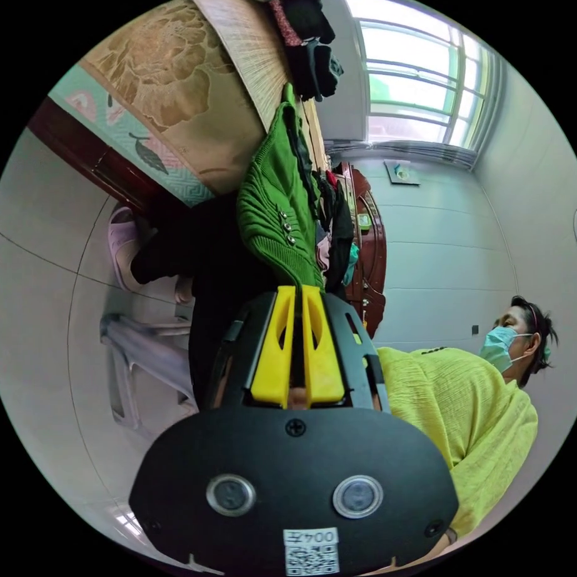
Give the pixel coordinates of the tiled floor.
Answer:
(42, 284)

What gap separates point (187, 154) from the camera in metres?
0.251

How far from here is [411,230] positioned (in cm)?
194.9

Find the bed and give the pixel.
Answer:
(180, 103)

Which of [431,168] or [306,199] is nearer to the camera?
[306,199]

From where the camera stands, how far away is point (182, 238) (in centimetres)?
37.5

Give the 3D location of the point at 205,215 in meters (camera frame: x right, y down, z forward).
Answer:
(-0.193, -0.168, 0.366)

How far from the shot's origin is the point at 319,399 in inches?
2.35

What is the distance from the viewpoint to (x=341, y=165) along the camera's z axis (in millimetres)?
2308

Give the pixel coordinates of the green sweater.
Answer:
(274, 198)

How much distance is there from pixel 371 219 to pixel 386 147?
160.8cm

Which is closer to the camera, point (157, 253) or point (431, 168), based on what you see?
point (157, 253)

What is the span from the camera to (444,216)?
1.827 m

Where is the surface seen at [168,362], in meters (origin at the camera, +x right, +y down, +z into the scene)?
(-0.288, 0.175, 0.341)

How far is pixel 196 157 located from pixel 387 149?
3.409 meters

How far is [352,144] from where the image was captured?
225.1 cm

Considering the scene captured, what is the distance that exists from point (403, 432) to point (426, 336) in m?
2.272

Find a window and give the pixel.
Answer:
(417,78)

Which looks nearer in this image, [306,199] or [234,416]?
[234,416]

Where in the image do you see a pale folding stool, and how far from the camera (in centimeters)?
(150, 354), 34.9 centimeters

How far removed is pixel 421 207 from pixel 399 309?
158.5cm

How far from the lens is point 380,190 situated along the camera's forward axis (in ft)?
7.282
